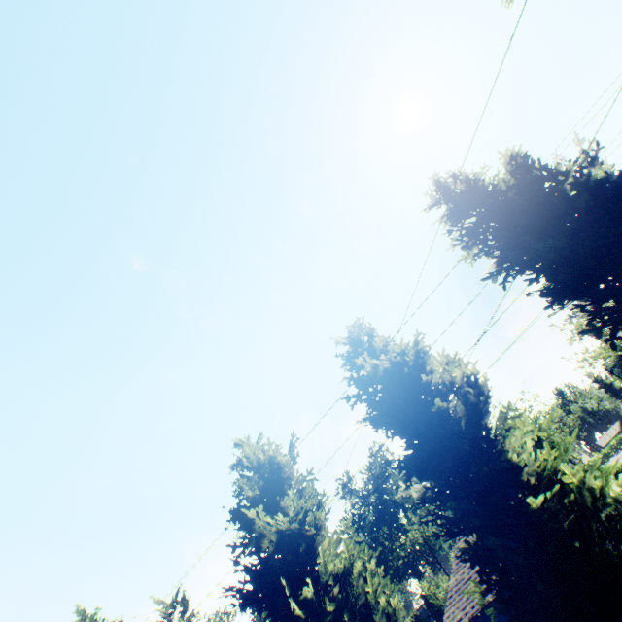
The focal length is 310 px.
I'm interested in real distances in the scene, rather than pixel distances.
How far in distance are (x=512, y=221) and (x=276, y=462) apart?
9578 millimetres

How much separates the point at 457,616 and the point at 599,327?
85.2 feet

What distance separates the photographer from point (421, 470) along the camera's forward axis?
6.97 m

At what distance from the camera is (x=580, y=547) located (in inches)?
226

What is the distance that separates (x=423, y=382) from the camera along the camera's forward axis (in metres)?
7.34

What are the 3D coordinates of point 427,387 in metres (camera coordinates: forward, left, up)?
(7.40, -2.76, -1.82)

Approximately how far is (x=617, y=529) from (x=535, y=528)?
4.19 feet

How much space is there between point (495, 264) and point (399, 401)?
16.1 ft

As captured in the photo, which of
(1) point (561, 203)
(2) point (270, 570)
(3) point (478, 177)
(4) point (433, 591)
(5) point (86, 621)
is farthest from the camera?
(4) point (433, 591)

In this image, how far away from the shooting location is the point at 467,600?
21.7m

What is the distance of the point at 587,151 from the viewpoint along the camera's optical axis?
7.62 meters

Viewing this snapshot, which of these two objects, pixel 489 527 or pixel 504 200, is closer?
pixel 489 527

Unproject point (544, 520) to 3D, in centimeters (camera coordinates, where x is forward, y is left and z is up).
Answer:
(527, -396, -355)

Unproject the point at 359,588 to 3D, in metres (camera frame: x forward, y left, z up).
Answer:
(7.63, -1.18, -6.81)

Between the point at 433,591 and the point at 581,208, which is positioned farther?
the point at 433,591

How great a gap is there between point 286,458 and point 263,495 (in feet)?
3.96

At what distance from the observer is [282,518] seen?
8.02 m

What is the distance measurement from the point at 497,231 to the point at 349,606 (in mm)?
10947

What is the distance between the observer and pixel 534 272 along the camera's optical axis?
7.78m

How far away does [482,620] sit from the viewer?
20500 mm

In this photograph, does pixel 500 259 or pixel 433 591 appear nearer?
pixel 500 259

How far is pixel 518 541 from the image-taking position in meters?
6.11

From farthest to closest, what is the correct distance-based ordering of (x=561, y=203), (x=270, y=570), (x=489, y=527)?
(x=270, y=570)
(x=561, y=203)
(x=489, y=527)
